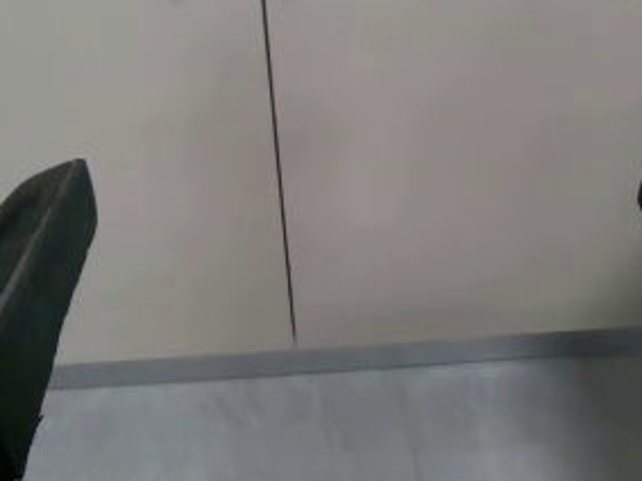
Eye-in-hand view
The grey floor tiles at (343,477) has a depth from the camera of 0.82 m.
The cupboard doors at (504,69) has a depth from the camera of 0.60 m.
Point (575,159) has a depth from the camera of 0.67 m.
